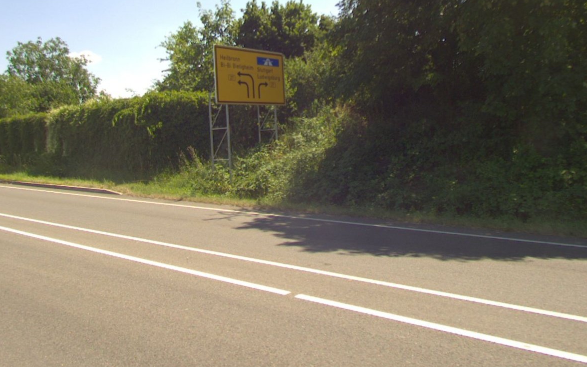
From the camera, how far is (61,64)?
1777 inches

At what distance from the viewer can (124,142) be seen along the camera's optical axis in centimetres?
1886

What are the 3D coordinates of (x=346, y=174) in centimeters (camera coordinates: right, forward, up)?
(133, 1297, 22)

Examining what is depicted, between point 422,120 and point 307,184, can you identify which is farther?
point 422,120

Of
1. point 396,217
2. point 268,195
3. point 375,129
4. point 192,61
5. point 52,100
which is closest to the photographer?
point 396,217

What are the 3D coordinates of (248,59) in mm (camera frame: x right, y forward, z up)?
(-1443, 15794, 3890)

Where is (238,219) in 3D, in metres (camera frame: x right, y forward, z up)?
(-1.16, 10.42, -0.73)

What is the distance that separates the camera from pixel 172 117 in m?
18.2

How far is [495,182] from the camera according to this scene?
11644mm

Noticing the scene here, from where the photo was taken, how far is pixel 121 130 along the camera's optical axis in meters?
18.9

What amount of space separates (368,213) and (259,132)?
7192 millimetres

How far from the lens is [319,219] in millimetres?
10585

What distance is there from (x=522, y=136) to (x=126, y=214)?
9645mm

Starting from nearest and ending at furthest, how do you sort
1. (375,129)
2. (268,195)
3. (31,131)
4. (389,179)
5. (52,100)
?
(389,179)
(268,195)
(375,129)
(31,131)
(52,100)

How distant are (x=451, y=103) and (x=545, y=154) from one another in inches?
138

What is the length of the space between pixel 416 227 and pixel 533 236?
1.82m

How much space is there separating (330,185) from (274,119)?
16.7ft

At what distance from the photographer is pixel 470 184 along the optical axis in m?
12.4

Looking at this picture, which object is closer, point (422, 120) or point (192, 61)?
point (422, 120)

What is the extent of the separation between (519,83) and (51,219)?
11584 millimetres

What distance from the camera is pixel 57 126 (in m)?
22.8

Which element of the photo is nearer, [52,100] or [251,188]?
[251,188]

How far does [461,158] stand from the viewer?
13352mm
